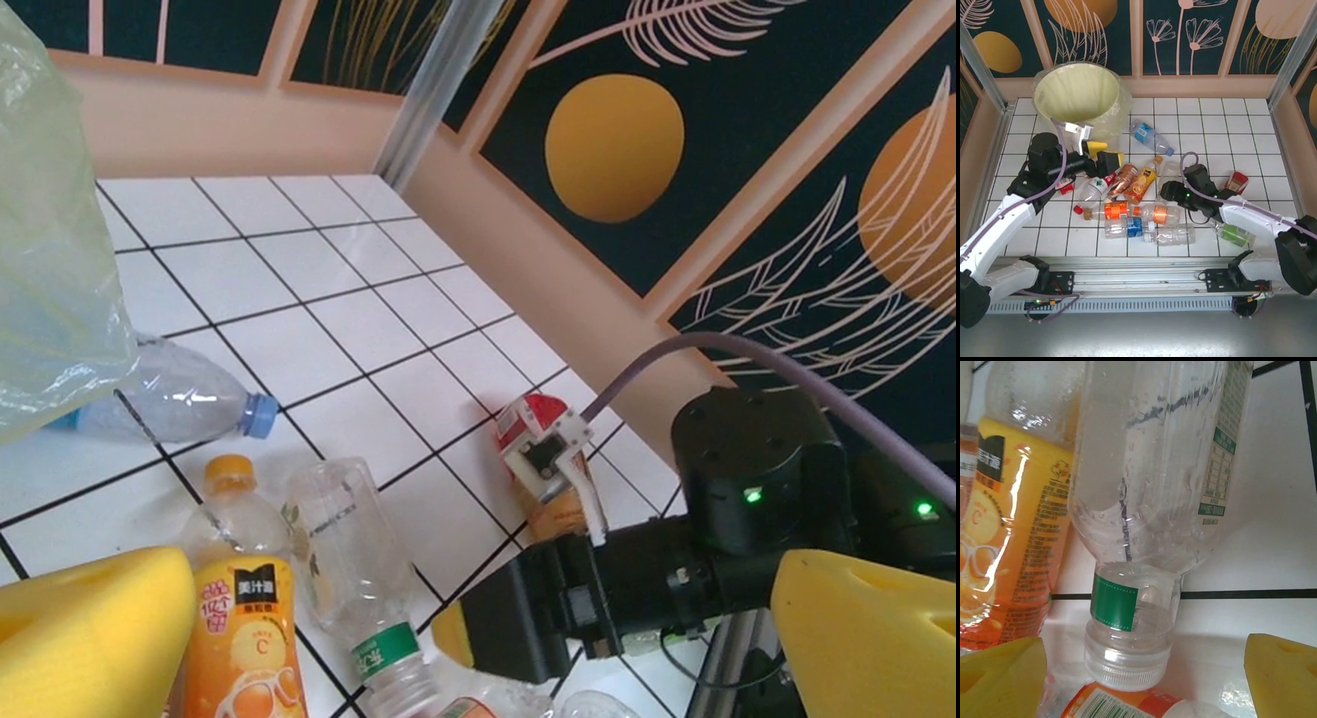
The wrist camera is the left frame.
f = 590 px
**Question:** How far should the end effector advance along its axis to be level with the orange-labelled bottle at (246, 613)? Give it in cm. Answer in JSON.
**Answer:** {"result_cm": 14.3}

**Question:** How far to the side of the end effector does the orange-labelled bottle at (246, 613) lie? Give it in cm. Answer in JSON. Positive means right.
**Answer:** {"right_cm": -11.9}

